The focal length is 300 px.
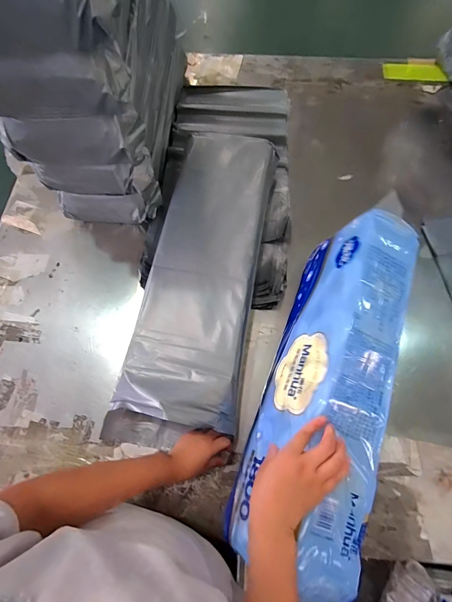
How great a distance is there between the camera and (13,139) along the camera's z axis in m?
0.542

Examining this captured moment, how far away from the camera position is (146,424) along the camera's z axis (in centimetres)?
63.4

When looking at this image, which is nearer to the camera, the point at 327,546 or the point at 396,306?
the point at 327,546

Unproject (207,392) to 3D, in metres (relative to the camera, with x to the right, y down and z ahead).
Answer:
(-0.033, 0.167, 0.547)

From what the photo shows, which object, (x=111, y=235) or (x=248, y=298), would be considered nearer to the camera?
(x=248, y=298)

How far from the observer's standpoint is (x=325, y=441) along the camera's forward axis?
39.7 centimetres

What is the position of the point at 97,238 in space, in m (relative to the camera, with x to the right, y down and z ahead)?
(-0.349, -0.169, 0.817)

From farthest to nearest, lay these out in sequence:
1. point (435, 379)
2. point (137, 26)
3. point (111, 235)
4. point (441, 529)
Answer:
point (111, 235) > point (435, 379) > point (137, 26) > point (441, 529)

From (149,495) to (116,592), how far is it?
38.9 centimetres

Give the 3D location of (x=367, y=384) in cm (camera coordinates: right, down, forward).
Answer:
(21.5, 12.7, 45.8)

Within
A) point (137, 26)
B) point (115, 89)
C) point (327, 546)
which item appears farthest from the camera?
point (137, 26)

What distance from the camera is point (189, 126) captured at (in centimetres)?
92.0

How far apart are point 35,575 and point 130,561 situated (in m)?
0.078

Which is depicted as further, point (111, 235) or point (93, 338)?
point (111, 235)

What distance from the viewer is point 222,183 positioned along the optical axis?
2.267 ft

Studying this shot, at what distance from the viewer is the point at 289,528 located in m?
0.355

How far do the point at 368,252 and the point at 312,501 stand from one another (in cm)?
39.0

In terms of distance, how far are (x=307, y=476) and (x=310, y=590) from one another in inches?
5.34

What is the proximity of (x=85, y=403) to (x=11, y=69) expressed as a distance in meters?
0.607

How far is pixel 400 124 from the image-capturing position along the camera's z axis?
1086 millimetres

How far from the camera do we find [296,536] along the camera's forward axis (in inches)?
14.37

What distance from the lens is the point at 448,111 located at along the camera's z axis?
1.005 metres

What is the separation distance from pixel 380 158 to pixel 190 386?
3.794 feet
